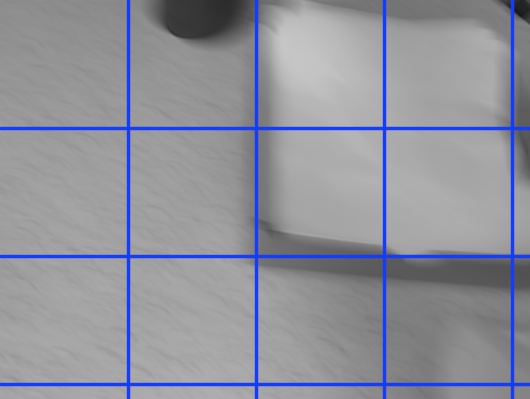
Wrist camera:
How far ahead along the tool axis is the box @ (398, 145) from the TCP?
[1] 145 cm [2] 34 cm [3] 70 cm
2
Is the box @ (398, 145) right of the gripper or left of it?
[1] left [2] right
2
